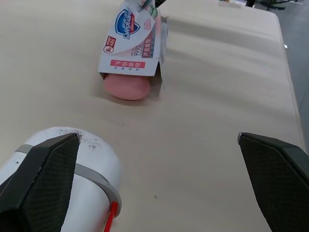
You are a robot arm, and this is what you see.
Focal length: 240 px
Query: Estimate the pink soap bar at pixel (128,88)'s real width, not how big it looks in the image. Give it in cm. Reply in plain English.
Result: The real width of the pink soap bar at pixel (128,88) is roughly 2.4cm.
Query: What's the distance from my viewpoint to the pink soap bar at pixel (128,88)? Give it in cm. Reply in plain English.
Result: Measured from the camera, the pink soap bar at pixel (128,88) is 22.9cm away.
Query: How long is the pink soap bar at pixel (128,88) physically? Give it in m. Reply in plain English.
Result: At its longest, the pink soap bar at pixel (128,88) measures roughly 0.045m.
